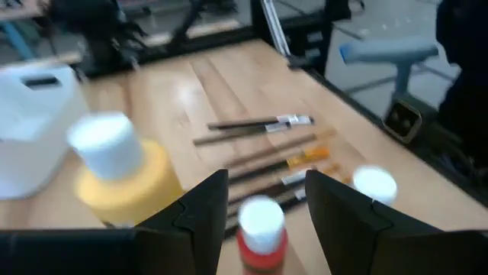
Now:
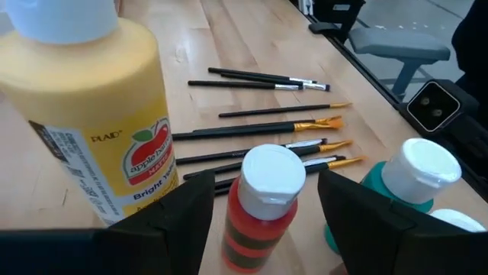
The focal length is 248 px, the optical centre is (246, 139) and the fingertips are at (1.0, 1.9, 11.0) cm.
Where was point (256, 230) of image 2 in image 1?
[261, 263]
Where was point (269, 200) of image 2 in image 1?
[262, 239]
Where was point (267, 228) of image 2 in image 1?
[268, 260]
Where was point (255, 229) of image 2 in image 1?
[260, 262]
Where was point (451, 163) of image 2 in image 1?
[390, 183]
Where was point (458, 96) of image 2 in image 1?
[419, 108]
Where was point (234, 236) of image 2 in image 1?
[249, 269]
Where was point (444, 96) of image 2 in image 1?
[407, 111]
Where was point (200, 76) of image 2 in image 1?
[202, 134]
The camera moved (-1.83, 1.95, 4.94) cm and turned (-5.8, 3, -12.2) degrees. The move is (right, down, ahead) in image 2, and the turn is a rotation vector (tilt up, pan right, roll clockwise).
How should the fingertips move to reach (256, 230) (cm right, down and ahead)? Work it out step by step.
Same point in image 1: (261, 263)
Lens distortion: small
Without the rotation = (261, 263) rotated by (5.8, -3, 12.2) degrees = (225, 232)
Disparity in x = 225 - 256 = -31 px
Pixels from centre = 225 - 246 = -21 px
Depth = (focal length * move right - pixels from centre * move ahead) / disparity = (248 * (-1.83) - (-21) * 4.94) / (-31) = (-453.84 - (-103.74)) / (-31) = -350.1 / (-31) = 11.3 cm
Right of the camera = (x - centre x) * depth / focal length = (256 - 246) * 11.3 / 248 = 0.5 cm
Down from the camera = (y - centre y) * depth / focal length = (230 - 139) * 11.3 / 248 = 4.1 cm
From the fingertips = (right, down, depth) - fingertips = (0.5, 4.1, 11.3) - (1.0, 1.9, 11.0) = (-0.5, 2.2, 0.3) cm
Between the fingers? no
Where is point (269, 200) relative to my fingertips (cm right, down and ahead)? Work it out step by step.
Same point in image 1: (262, 239)
Lens distortion: small
Without the rotation = (262, 239) rotated by (5.8, -3, 12.2) degrees = (231, 211)
Disparity in x = 231 - 269 = -38 px
Pixels from centre = 231 - 246 = -15 px
Depth = (focal length * move right - pixels from centre * move ahead) / disparity = (248 * (-1.83) - (-15) * 4.94) / (-38) = (-453.84 - (-74.1)) / (-38) = -379.74 / (-38) = 10.0 cm
Right of the camera = (x - centre x) * depth / focal length = (269 - 246) * 10.0 / 248 = 0.9 cm
Down from the camera = (y - centre y) * depth / focal length = (200 - 139) * 10.0 / 248 = 2.5 cm
From the fingertips = (right, down, depth) - fingertips = (0.9, 2.5, 10.0) - (1.0, 1.9, 11.0) = (-0.1, 0.6, -1.0) cm
Between the fingers? yes
